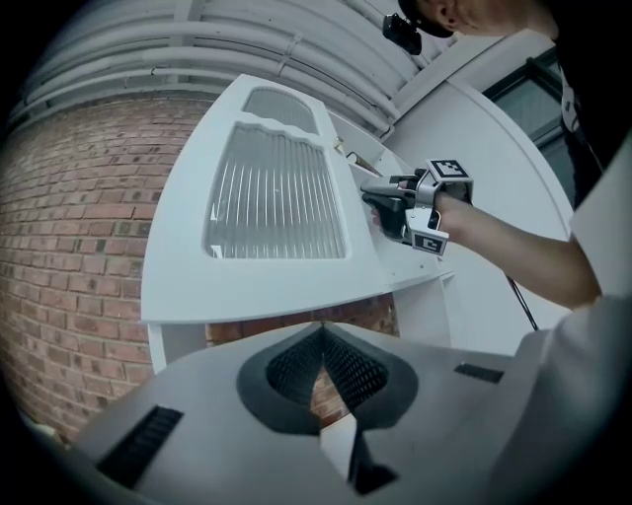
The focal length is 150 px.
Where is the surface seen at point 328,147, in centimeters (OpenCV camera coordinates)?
(2.1, -23.0, 28.9)

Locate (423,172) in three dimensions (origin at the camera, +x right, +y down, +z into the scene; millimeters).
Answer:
(177, -135, 205)

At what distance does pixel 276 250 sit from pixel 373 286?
0.153 meters

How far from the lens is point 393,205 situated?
0.847ft

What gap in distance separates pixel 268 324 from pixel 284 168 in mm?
410

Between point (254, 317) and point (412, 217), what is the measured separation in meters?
0.248

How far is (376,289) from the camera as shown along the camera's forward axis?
8.69 inches

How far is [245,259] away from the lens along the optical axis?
145 mm

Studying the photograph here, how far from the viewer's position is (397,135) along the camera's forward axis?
1.134 metres

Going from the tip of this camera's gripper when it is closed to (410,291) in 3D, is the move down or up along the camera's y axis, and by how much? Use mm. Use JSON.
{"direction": "down", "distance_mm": 112}

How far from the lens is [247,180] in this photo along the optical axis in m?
0.180

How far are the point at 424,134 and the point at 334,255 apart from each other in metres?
1.509

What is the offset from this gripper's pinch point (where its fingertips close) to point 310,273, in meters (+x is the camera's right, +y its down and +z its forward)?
(-0.018, -0.027, 0.067)

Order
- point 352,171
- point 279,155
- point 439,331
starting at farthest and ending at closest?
point 439,331 → point 352,171 → point 279,155

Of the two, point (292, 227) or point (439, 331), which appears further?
point (439, 331)

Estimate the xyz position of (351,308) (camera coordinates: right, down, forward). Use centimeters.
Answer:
(13.2, 23.2, 57.9)

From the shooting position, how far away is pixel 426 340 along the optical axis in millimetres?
464

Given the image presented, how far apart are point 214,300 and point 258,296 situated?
41mm

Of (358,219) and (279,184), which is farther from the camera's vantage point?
(358,219)

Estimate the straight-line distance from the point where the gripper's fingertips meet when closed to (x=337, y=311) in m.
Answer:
0.471

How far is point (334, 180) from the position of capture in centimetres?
25.9

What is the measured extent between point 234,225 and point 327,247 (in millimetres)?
124

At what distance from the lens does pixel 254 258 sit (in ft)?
0.496

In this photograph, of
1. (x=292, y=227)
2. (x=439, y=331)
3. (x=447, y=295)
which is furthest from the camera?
(x=447, y=295)

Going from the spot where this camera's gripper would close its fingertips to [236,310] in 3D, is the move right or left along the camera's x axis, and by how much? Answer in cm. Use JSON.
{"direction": "left", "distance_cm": 8.4}

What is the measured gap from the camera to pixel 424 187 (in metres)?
0.190

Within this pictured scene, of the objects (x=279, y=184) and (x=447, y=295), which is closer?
(x=279, y=184)
